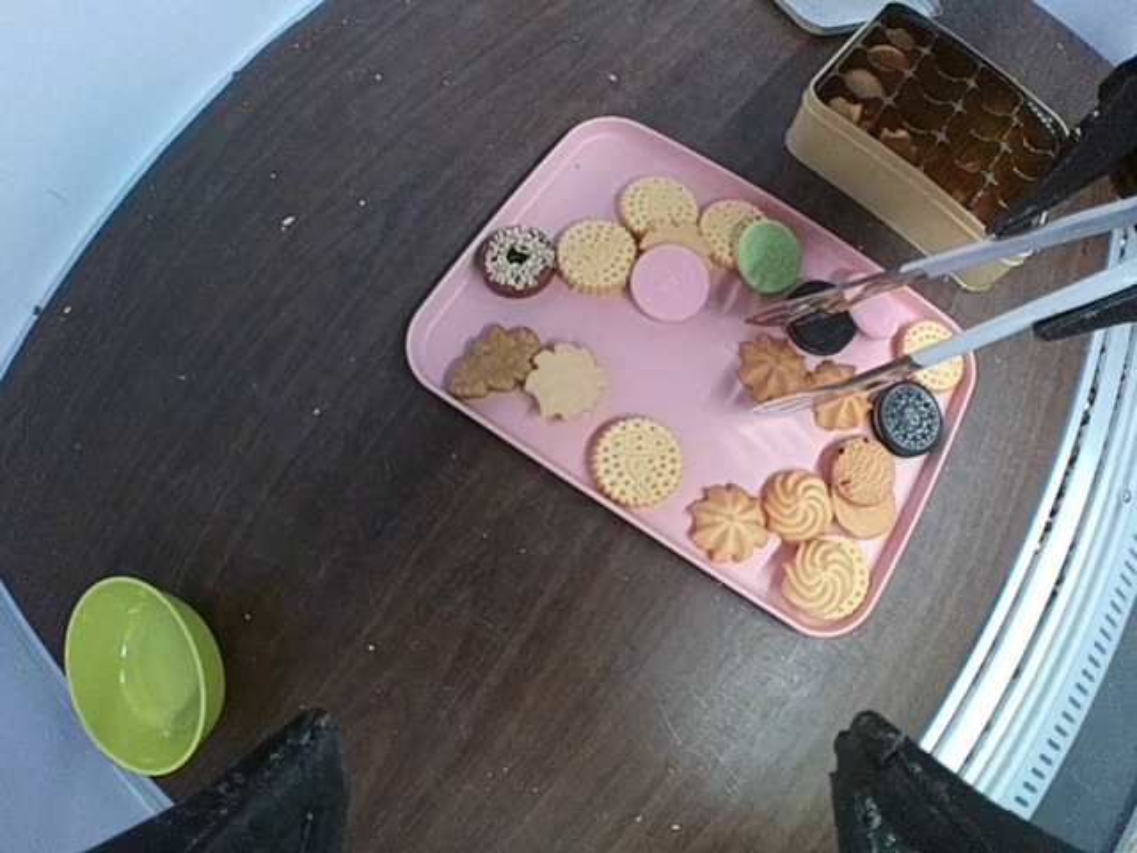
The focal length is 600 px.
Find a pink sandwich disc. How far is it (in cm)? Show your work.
Location: (668, 276)
Endpoints: (631, 283), (709, 283)
Apparent span = 709 − 631 = 78 px
Physical span ≈ 4.5 cm
Depth = focal length × physical span / apparent span = 600 × 4.5 / 78 = 34.6 cm
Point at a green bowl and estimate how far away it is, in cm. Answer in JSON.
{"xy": [139, 653], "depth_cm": 28.6}
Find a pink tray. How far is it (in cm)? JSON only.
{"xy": [668, 368], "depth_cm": 33.4}
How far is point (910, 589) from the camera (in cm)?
31.4
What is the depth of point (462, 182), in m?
0.362
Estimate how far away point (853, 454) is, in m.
0.315
